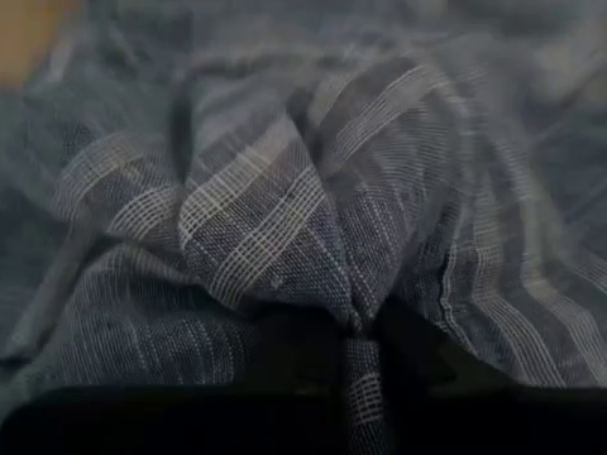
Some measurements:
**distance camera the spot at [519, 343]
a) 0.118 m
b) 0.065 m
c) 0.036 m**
a)

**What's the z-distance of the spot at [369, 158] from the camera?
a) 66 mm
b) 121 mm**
b)

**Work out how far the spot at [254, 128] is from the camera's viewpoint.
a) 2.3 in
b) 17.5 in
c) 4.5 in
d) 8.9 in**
c)

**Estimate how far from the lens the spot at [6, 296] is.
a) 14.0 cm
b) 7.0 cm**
a)

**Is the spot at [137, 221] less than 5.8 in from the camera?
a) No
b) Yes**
b)

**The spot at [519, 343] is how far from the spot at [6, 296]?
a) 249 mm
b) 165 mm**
b)

